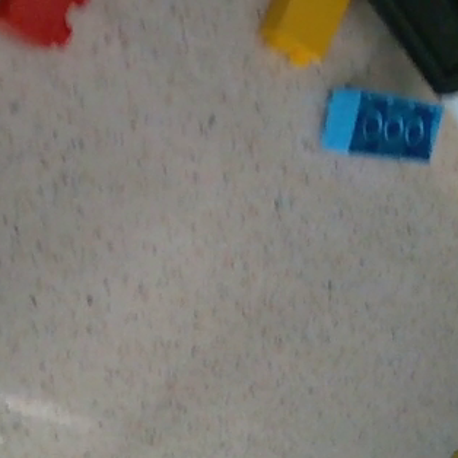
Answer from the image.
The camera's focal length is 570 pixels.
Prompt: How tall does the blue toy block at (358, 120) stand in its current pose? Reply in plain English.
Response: Its top is 0.024m up.

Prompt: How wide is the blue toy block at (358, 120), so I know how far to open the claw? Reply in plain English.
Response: Something like 0.031m.

